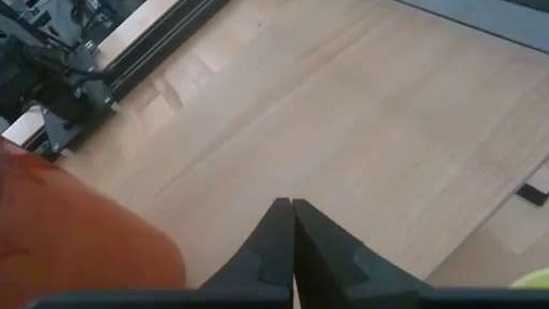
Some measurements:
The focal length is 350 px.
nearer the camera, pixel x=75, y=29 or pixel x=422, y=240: Pixel x=422, y=240.
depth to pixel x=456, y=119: 0.175 metres.
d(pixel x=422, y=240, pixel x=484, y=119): 0.065 metres.
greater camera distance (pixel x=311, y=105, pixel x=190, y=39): Pixel x=190, y=39.
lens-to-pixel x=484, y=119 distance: 0.170 metres.
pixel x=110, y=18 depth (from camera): 2.024 metres.
